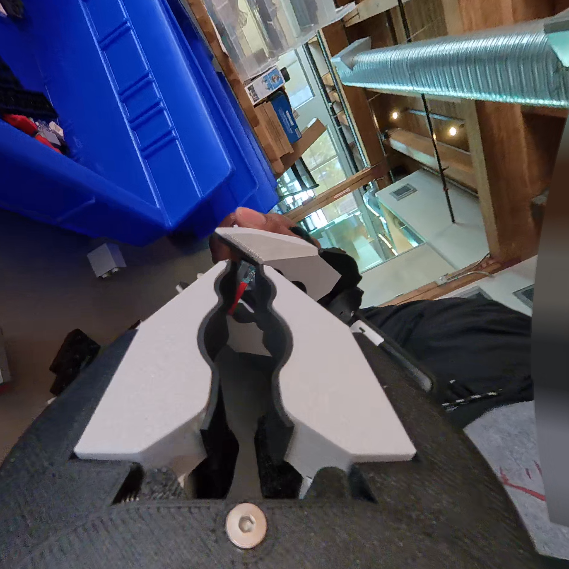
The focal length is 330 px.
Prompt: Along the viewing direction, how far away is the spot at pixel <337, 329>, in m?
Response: approx. 0.097 m

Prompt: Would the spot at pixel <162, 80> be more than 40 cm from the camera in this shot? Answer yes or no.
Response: no

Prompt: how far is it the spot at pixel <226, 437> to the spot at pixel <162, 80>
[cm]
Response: approx. 25.4 cm

